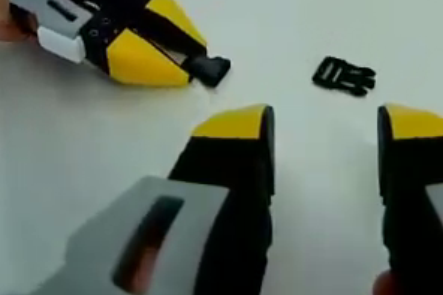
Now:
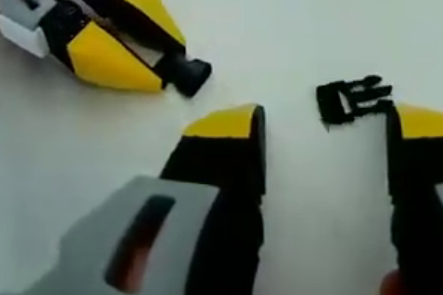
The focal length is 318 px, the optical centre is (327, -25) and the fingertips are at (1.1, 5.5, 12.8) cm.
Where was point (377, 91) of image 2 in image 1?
[372, 82]
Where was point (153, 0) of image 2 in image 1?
[176, 11]
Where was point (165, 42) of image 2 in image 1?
[188, 45]
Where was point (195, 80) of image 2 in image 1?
[216, 74]
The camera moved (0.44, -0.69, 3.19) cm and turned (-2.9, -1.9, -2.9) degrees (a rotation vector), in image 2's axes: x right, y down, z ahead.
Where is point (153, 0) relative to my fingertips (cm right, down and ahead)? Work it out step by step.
Match in image 1: (176, 11)
Lens distortion: too large to triangulate
Depth ~ 15.4 cm
Right of the camera ~ -9.5 cm
Down from the camera ~ 1.4 cm
Offset = (right, down, depth) - fingertips = (-9.5, 1.4, 15.4) - (1.1, 5.5, 12.8) = (-10.6, -4.1, 2.6) cm
Between the fingers? no
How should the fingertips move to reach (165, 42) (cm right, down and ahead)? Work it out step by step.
Match in image 1: (188, 45)
Lens distortion: too large to triangulate
Depth ~ 15.0 cm
Right of the camera ~ -8.6 cm
Down from the camera ~ 3.6 cm
Offset = (right, down, depth) - fingertips = (-8.6, 3.6, 15.0) - (1.1, 5.5, 12.8) = (-9.7, -1.9, 2.2) cm
Between the fingers? no
